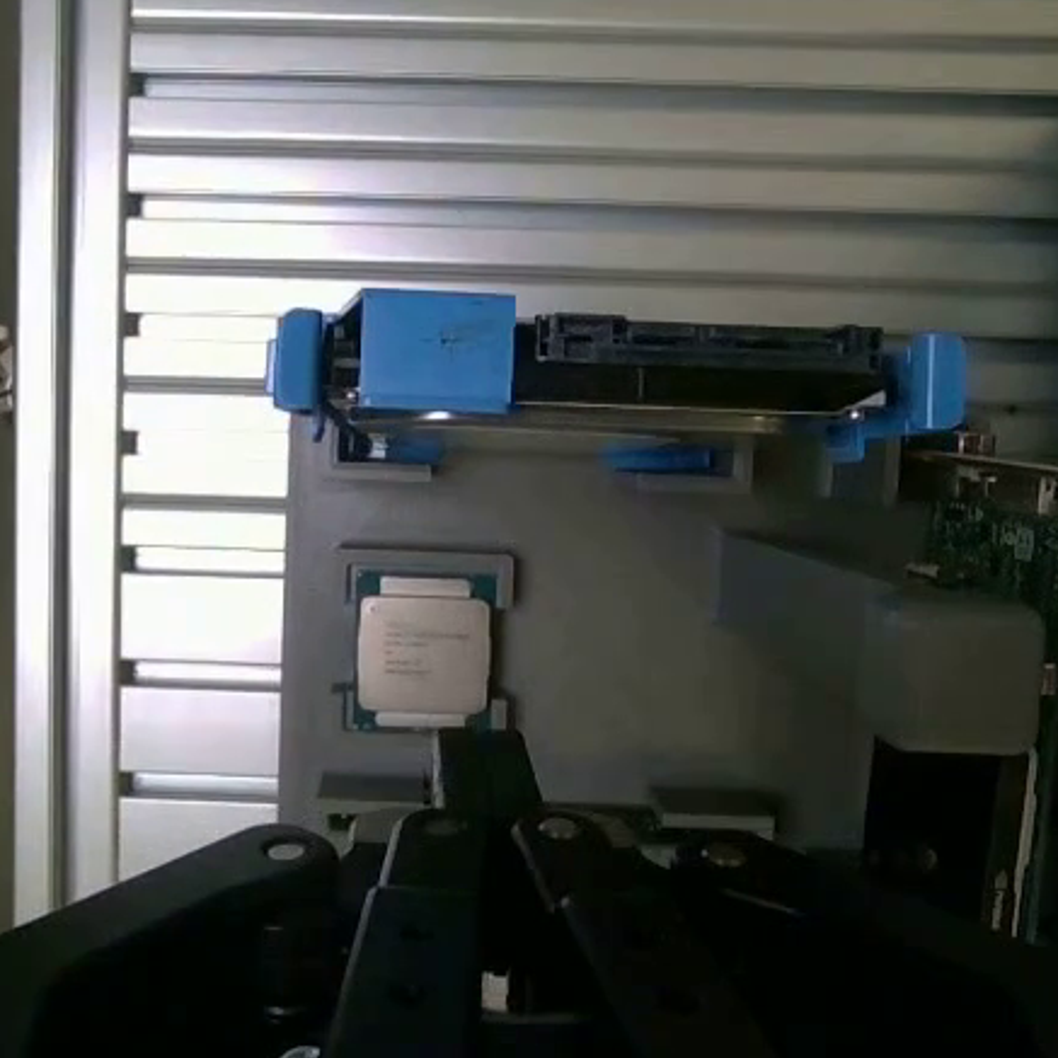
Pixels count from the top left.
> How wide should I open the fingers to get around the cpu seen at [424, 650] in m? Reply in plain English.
The real-world width of the cpu seen at [424, 650] is close to 0.043 metres.
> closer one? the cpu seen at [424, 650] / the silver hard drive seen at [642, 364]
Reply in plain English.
The cpu seen at [424, 650] and the silver hard drive seen at [642, 364] differ in depth, and the closer of them is the silver hard drive.
